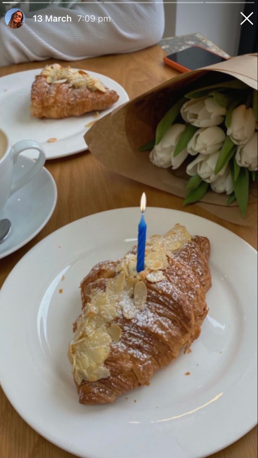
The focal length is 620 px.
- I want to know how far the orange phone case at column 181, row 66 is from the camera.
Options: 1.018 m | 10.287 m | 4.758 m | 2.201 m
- 1.018 m
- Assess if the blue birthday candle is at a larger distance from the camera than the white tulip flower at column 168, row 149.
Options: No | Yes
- No
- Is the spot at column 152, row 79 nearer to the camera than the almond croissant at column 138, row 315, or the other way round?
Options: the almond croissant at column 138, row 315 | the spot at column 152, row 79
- the almond croissant at column 138, row 315
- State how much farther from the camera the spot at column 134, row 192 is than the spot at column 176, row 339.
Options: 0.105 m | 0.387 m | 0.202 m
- 0.202 m
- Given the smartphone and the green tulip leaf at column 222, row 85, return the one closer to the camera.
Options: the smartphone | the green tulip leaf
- the green tulip leaf
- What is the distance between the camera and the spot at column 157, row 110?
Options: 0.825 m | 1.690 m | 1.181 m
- 0.825 m
